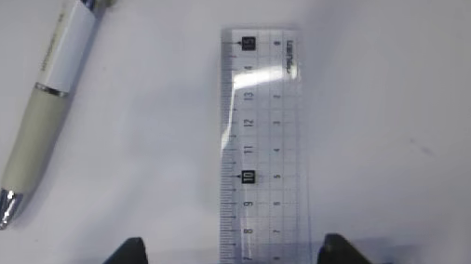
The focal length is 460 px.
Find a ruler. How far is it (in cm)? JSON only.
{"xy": [265, 250], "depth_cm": 17.3}
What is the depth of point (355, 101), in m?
0.175
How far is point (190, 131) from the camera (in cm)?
17.4
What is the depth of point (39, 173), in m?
0.174
